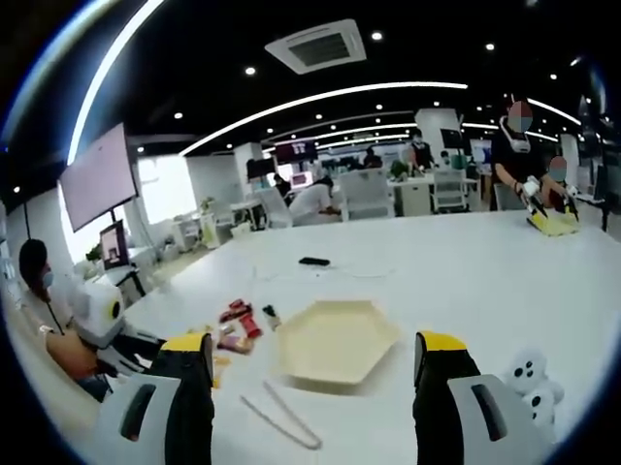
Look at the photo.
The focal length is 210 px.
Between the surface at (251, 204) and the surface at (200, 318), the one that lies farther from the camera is the surface at (251, 204).
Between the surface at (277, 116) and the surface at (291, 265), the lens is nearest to the surface at (291, 265).
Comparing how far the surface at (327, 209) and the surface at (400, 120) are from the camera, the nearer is the surface at (327, 209).
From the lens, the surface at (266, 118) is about 4.62 m away.
